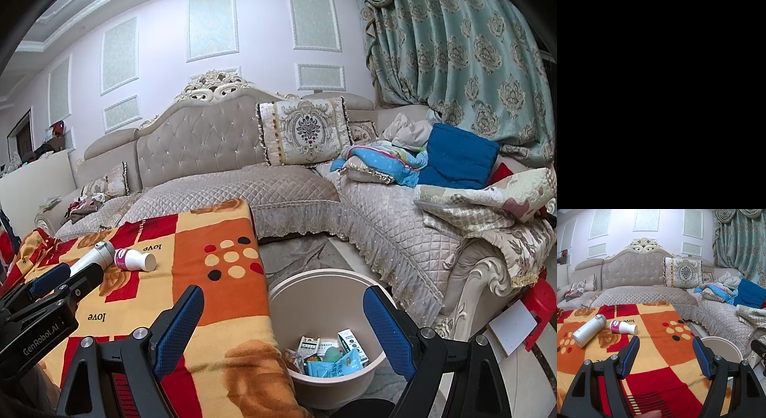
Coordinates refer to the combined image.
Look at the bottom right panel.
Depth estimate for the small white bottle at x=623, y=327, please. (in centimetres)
34.7 cm
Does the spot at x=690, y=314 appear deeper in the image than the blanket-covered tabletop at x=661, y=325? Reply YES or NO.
YES
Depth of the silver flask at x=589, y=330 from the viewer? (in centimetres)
29.7 cm
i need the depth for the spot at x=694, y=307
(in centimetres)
123.2 cm
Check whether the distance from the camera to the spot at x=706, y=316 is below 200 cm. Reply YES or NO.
YES
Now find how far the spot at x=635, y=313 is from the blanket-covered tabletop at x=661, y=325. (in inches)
6.7 in
